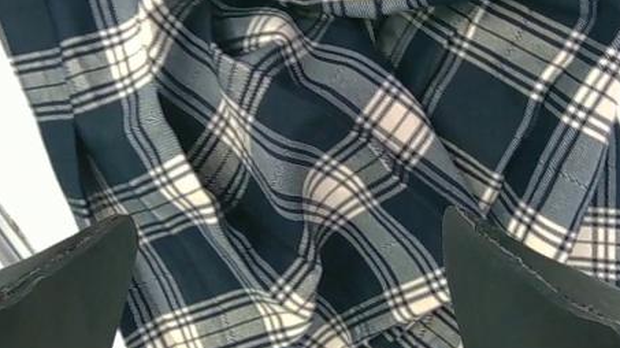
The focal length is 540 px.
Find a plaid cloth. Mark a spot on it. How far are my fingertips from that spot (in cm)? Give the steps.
Where the fingertips would meet: at (287, 223), depth ~ 14.9 cm
Plaid cloth: at (345, 122), depth ~ 26.4 cm
Forward = object depth - fingertip depth = 26.4 - 14.9 = 11.5 cm
Right of the fingertips ~ 2.4 cm
Down from the fingertips ~ -3.4 cm
Distance = sqrt(forward**2 + right**2 + down**2) = sqrt(11.5**2 + 2.4**2 + (-3.4)**2) = 12.2 cm
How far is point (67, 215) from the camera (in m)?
0.458
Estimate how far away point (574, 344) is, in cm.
7.6
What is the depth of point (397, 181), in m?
0.265
